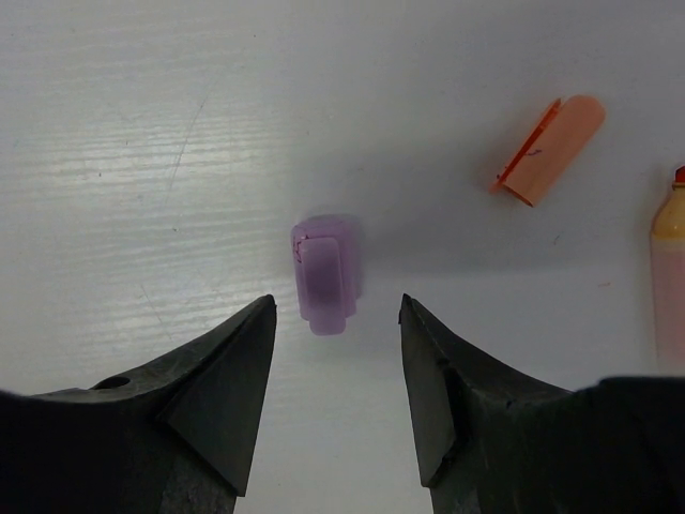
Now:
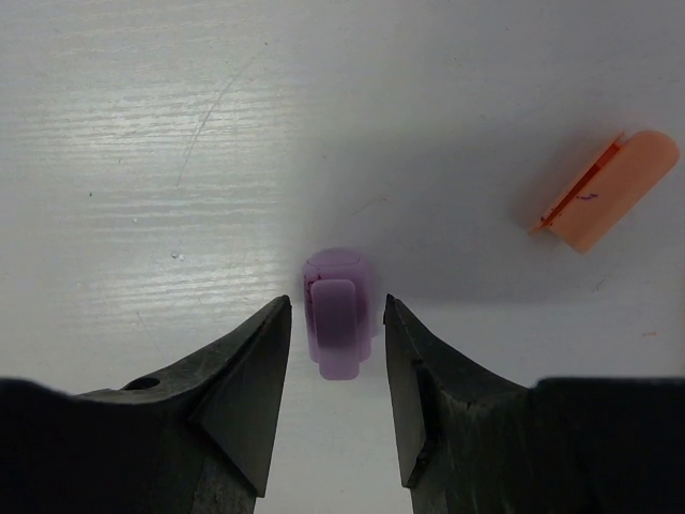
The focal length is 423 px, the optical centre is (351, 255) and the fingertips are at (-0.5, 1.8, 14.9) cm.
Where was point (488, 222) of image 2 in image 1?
[453, 185]
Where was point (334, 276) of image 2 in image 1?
[319, 235]
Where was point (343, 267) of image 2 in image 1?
[327, 227]
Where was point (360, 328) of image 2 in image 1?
[344, 284]
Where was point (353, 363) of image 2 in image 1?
[340, 318]
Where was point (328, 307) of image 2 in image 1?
[315, 265]
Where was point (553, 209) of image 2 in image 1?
[507, 167]
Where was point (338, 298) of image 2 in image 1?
[324, 256]
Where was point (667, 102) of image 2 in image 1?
[595, 74]
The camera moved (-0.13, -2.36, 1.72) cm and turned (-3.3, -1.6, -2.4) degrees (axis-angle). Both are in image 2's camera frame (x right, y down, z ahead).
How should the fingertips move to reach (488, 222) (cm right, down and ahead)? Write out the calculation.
Same point in image 1: (453, 185)
Lens distortion: small
Without the rotation = (453, 185) rotated by (3.3, 1.6, 2.4) degrees = (470, 164)
Disparity in y = 164 - 222 = -58 px
Pixels from centre = 164 - 255 = -91 px
Depth = (focal length · move down - pixels from centre · move ahead) / disparity = (423 · (-2.36) - (-91) · 1.72) / (-58) = (-998.28 - (-156.52)) / (-58) = -841.76 / (-58) = 14.5 cm
Right of the camera = (x - centre x) · depth / focal length = (488 - 351) · 14.5 / 423 = 4.7 cm
Down from the camera = (y - centre y) · depth / focal length = (222 - 255) · 14.5 / 423 = -1.1 cm
Offset = (right, down, depth) - fingertips = (4.7, -1.1, 14.5) - (-0.5, 1.8, 14.9) = (5.2, -2.9, -0.4) cm
Would the fingertips close on that exact spot? no
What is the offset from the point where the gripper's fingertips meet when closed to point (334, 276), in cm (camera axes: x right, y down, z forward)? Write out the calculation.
Same point in image 1: (319, 235)
Lens distortion: small
Without the rotation = (319, 235) rotated by (3.3, 1.6, 2.4) degrees = (332, 209)
Disparity in y = 209 - 276 = -67 px
Pixels from centre = 209 - 255 = -46 px
Depth = (focal length · move down - pixels from centre · move ahead) / disparity = (423 · (-2.36) - (-46) · 1.72) / (-67) = (-998.28 - (-79.12)) / (-67) = -919.16 / (-67) = 13.7 cm
Right of the camera = (x - centre x) · depth / focal length = (334 - 351) · 13.7 / 423 = -0.6 cm
Down from the camera = (y - centre y) · depth / focal length = (276 - 255) · 13.7 / 423 = 0.7 cm
Offset = (right, down, depth) - fingertips = (-0.6, 0.7, 13.7) - (-0.5, 1.8, 14.9) = (-0.1, -1.1, -1.2) cm
Would the fingertips close on that exact spot? maybe
